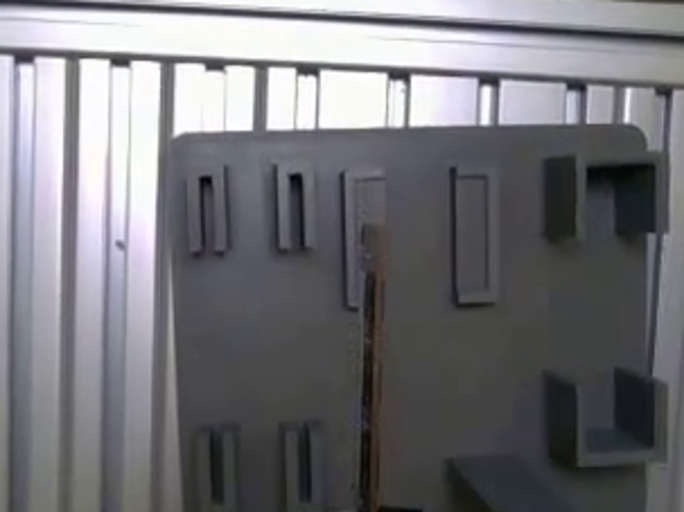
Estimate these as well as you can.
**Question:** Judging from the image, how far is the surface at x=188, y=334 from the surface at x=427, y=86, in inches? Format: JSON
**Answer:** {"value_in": 5.8}

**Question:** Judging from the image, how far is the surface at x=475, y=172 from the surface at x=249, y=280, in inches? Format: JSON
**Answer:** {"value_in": 4.1}

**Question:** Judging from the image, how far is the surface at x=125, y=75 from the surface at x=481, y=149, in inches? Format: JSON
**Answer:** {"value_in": 6.1}

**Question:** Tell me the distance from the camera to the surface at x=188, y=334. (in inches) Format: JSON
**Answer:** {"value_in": 14.7}

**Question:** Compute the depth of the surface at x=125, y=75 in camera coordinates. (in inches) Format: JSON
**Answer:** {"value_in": 14.8}

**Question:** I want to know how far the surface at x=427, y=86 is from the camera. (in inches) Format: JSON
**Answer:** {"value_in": 15.3}

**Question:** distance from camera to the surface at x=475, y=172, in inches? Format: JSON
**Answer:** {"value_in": 14.8}

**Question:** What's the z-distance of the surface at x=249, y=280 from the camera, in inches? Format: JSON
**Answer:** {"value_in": 14.7}

